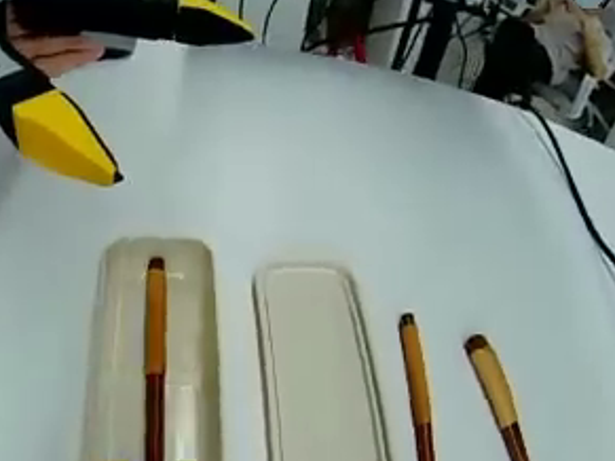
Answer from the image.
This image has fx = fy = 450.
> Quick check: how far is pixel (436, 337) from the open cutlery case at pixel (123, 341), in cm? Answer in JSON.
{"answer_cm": 16.3}
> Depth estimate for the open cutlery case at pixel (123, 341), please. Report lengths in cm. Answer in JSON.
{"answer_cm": 18.0}
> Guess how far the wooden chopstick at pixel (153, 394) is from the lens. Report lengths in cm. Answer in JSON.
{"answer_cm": 16.3}
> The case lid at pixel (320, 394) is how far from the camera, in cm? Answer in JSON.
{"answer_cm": 19.3}
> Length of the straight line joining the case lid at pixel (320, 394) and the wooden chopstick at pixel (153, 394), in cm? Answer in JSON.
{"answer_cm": 7.5}
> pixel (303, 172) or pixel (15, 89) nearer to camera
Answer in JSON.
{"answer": "pixel (15, 89)"}
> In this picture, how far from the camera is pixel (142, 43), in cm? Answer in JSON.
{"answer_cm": 38.6}
